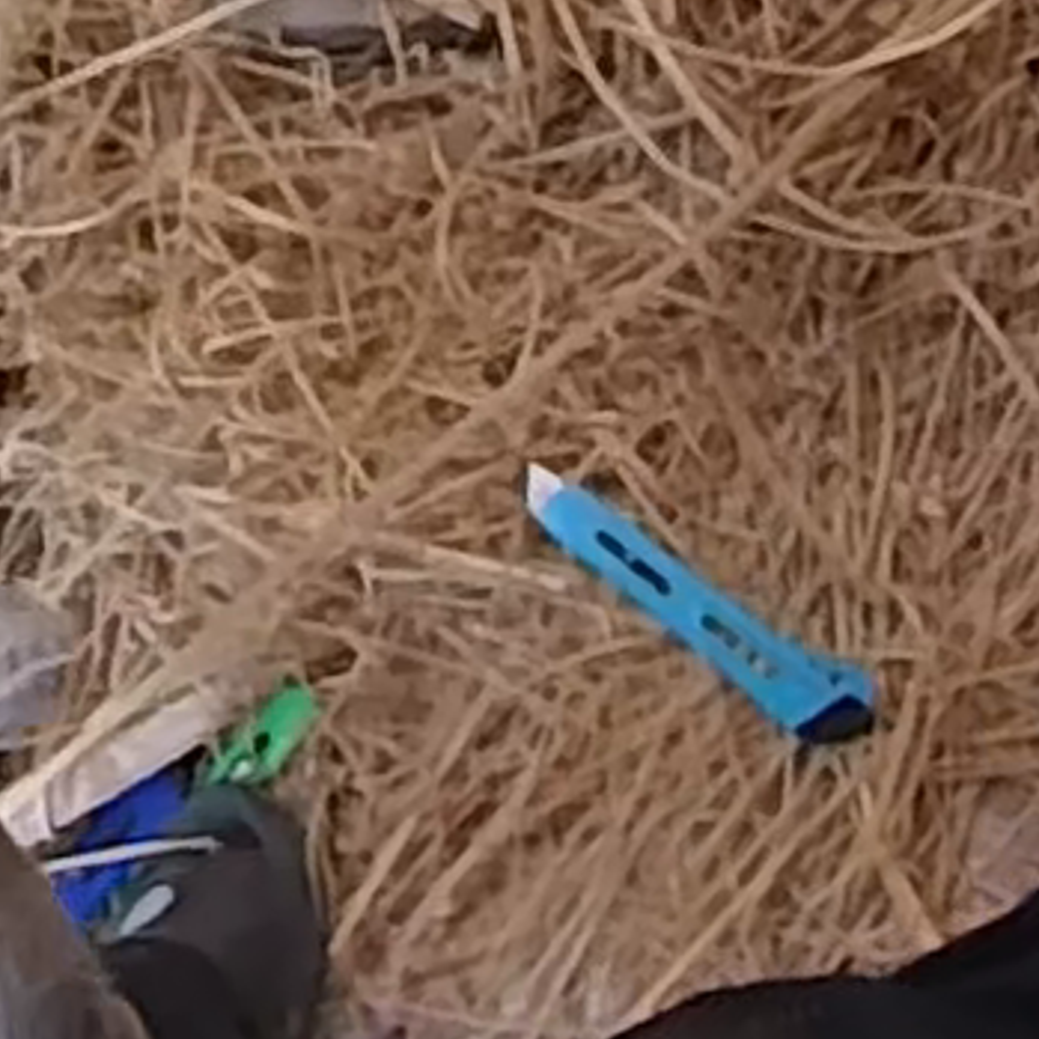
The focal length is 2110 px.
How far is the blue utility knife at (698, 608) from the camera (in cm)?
79.9
